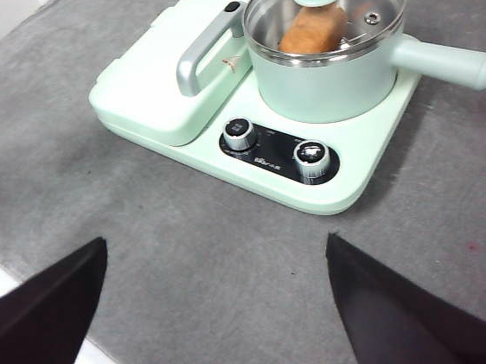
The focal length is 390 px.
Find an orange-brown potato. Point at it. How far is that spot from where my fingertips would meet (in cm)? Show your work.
Where the fingertips would meet: at (219, 248), depth ≈ 12.3 cm
Orange-brown potato: at (317, 28), depth ≈ 38.2 cm
Forward = object depth − fingertip depth = 38.2 − 12.3 = 25.9 cm
Right of the fingertips ≈ 9.8 cm
Down from the fingertips ≈ -15.3 cm
Straight-line distance = √(forward² + right² + down²) = √(25.9² + 9.8² + (-15.3)²) = 31.6 cm
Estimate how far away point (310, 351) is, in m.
0.338
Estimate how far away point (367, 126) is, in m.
0.398
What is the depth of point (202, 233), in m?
0.436
